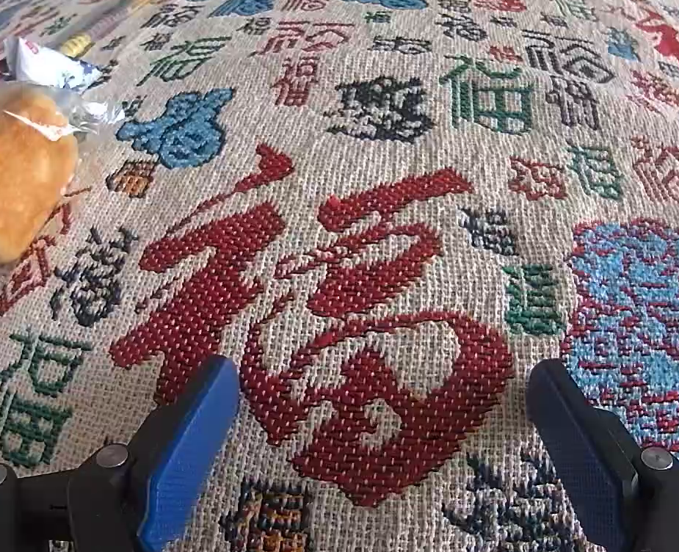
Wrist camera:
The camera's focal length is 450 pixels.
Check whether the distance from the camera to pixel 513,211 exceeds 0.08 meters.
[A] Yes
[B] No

[A]

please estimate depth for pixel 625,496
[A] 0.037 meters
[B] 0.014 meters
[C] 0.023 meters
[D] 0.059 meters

[D]

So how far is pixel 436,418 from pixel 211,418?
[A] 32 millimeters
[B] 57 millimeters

[B]

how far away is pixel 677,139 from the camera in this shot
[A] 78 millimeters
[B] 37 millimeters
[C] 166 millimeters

[C]

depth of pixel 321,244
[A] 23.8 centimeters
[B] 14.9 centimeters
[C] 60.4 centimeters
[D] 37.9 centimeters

[B]

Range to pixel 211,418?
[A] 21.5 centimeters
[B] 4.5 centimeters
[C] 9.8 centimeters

[C]

